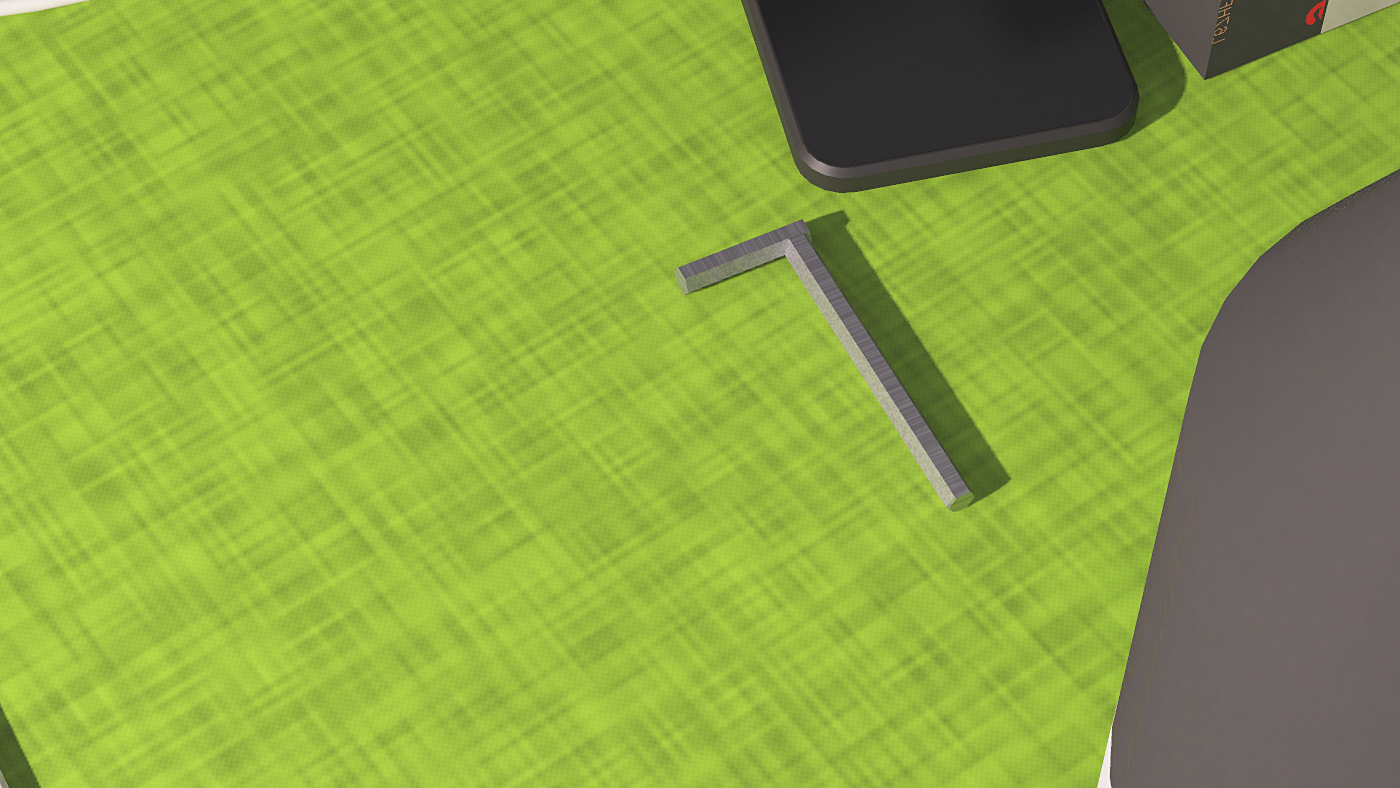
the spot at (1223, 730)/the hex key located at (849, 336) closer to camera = The spot at (1223, 730).
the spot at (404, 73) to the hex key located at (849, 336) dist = 12.0 centimetres.
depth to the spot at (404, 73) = 69.9 centimetres.
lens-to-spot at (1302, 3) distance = 69.3 centimetres.
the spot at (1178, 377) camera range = 65.4 centimetres.
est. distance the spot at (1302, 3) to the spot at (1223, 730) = 35.3 centimetres.
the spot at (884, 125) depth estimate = 68.1 centimetres.
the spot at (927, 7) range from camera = 70.0 centimetres.
